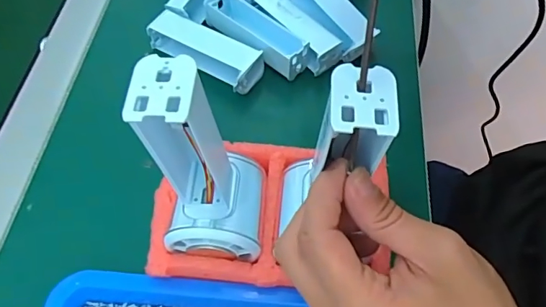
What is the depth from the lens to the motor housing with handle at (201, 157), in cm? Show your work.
Edge pixels: (163, 57), (229, 257)
Actual size across the view ≈ 11.0 cm
Apparent size = √((229 − 163)² + (257 − 57)²) = 211 px
Focal length ≈ 460 px
Distance from the camera = focal length × actual size / apparent size = 460 × 11.0 / 211 = 24.0 cm
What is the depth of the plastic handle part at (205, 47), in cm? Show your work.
Edge pixels: (147, 25), (261, 76)
Actual size across the view ≈ 10.7 cm
Apparent size = √((261 − 147)² + (76 − 25)²) = 125 px
Distance from the camera = focal length × actual size / apparent size = 460 × 10.7 / 125 = 39.4 cm
